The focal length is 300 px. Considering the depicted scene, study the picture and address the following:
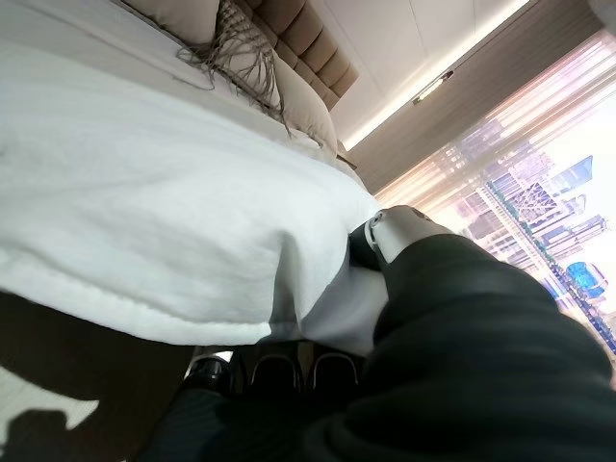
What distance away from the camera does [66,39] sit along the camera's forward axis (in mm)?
636

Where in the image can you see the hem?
[221,327]
